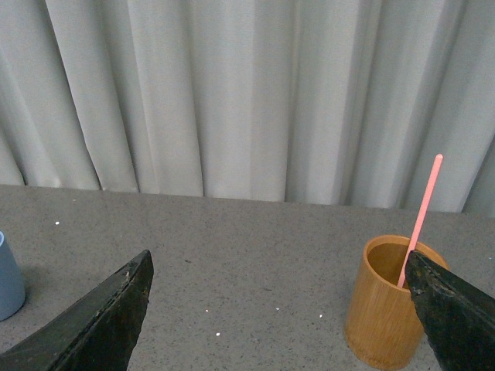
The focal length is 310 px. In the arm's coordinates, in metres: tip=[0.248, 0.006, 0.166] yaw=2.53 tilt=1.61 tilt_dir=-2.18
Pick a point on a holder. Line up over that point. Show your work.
Holder: pixel (387, 310)
Where the gripper would land: below the image
Error right in the image ≈ 0.120 m
Error up in the image ≈ 0.128 m
Image right, in the arm's axes = (cos(yaw), sin(yaw)) = (cos(2.53), sin(2.53)) = (-0.819, 0.574)
Image up, in the arm's axes = (-sin(yaw), cos(yaw)) = (-0.574, -0.819)
Move = error right × image right + error up × image up = 0.120 × (-0.819, 0.574) + 0.128 × (-0.574, -0.819) = (-0.172, -0.036) m
Target = tip + move = (0.248, 0.006) + (-0.172, -0.036) = (0.076, -0.030) m
Length of the move = √((-0.172)² + (-0.036)²) = 0.176 m
Lined up before the move (within 0.02 m)? 0.176 ≥ 0.02, so no
